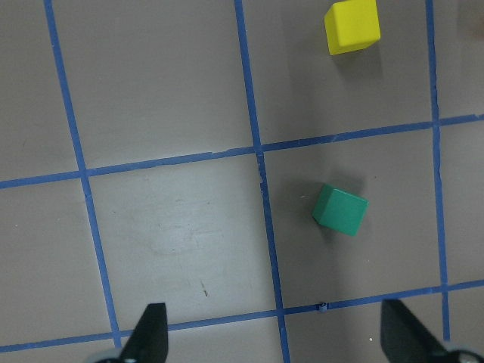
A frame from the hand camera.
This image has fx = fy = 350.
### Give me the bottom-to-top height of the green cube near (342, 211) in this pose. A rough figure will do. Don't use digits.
five centimetres

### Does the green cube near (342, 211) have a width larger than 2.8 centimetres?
yes

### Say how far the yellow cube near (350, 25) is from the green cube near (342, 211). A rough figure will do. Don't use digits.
twenty-two centimetres

